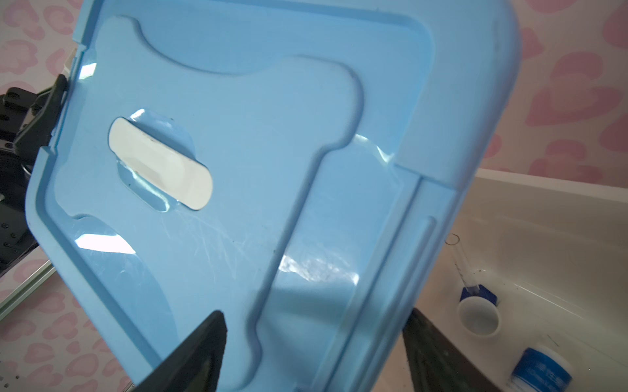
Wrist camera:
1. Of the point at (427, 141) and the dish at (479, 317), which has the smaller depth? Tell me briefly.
That would be the point at (427, 141).
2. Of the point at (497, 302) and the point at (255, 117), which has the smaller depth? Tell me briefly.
That would be the point at (255, 117).
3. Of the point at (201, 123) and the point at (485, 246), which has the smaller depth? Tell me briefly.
That would be the point at (201, 123).
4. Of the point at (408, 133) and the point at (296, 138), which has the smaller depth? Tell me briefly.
That would be the point at (408, 133).
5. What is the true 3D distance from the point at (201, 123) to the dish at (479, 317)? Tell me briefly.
~363 mm
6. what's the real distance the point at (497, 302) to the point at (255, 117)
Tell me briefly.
Looks like 370 mm.
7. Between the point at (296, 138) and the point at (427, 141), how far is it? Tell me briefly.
They're about 53 mm apart.
